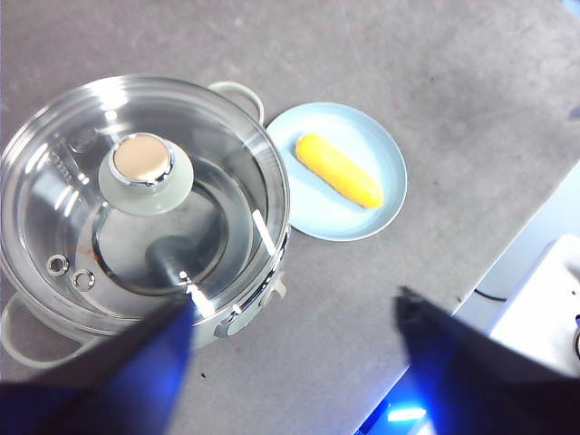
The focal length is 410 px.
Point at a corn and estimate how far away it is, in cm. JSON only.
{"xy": [340, 170], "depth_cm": 51.4}
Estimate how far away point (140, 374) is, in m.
0.083
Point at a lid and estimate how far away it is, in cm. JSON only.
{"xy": [140, 196], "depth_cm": 31.6}
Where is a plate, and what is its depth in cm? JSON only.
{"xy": [313, 214], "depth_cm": 51.8}
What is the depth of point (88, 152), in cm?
38.6
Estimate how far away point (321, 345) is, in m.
0.466
